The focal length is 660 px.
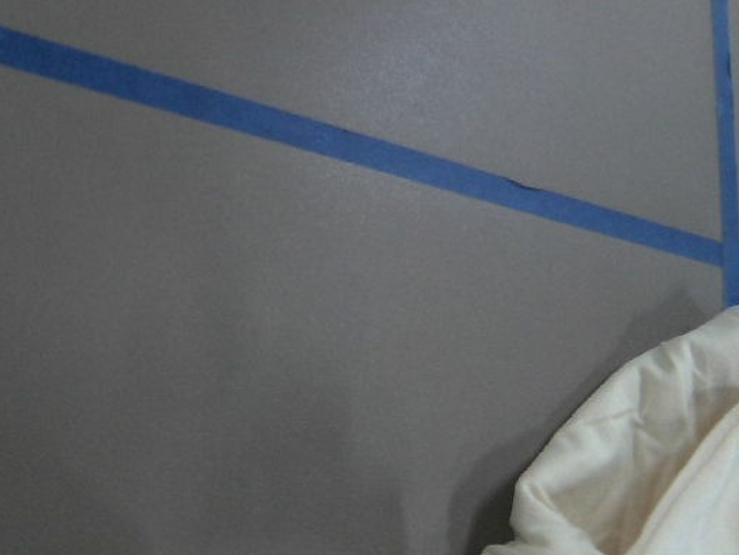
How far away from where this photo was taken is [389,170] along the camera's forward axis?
0.648 feet

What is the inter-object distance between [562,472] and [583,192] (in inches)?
3.70

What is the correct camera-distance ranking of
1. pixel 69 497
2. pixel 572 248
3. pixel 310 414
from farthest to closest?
1. pixel 572 248
2. pixel 310 414
3. pixel 69 497

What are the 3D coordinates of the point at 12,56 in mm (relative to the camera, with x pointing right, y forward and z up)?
(-87, 159, 54)

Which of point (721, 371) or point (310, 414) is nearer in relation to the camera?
point (310, 414)

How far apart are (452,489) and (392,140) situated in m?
0.10

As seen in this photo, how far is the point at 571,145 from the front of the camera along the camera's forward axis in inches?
9.08

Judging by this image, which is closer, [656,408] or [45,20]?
[45,20]

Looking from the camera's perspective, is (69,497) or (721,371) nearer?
(69,497)

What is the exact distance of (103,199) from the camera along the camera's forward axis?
0.528ft

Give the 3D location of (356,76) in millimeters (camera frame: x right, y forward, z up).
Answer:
(-4, 200, 60)

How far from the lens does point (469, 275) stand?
0.20m

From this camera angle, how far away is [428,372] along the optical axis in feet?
0.62

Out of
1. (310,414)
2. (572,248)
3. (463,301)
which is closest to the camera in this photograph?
(310,414)

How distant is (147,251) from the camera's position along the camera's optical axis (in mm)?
163

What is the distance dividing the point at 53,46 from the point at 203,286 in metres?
0.07

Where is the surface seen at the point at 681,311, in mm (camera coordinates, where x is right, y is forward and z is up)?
(109, 238, -12)

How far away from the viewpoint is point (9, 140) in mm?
154

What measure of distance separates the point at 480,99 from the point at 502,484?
0.12 metres

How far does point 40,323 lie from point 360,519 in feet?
0.31

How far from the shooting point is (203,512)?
0.16 m

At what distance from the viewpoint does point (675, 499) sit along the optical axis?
0.19m

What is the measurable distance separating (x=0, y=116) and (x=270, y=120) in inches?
2.65
